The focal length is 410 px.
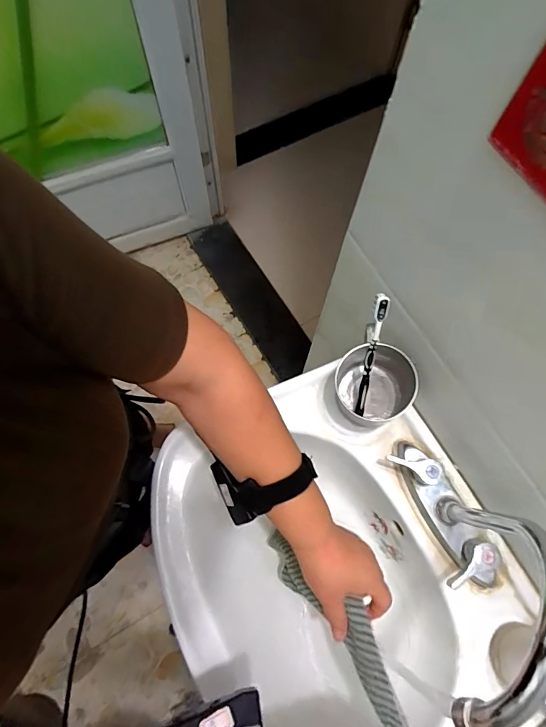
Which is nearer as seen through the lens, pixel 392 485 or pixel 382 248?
pixel 382 248

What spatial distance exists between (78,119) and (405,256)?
1.071 meters

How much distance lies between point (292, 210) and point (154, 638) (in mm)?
1590

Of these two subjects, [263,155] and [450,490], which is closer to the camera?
[450,490]

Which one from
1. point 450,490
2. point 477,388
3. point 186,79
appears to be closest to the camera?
point 477,388

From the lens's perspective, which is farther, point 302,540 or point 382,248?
point 382,248

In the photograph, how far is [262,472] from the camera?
1.181ft

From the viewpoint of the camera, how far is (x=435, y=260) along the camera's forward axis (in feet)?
1.242

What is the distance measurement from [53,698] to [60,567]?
1.192 metres

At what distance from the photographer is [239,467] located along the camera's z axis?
365 millimetres

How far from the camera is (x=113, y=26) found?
0.884 meters

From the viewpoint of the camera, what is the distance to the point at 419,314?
1.420 ft

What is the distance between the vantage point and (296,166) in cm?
171.6

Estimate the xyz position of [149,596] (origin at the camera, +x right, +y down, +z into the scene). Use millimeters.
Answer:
(-346, 653, 1145)

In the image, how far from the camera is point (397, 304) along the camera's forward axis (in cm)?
45.3

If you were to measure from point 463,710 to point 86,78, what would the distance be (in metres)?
1.322

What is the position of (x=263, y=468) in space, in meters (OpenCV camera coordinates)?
(-0.009, 0.092, 0.358)

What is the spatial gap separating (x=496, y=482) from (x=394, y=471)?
114mm

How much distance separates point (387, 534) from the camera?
0.560m

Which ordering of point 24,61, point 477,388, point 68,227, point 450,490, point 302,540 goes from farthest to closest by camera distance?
point 24,61 > point 450,490 > point 477,388 > point 302,540 > point 68,227

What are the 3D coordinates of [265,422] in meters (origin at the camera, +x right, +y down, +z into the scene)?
(-0.006, 0.050, 0.345)

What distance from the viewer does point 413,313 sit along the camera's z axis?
17.40 inches

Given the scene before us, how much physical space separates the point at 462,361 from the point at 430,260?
0.345 ft
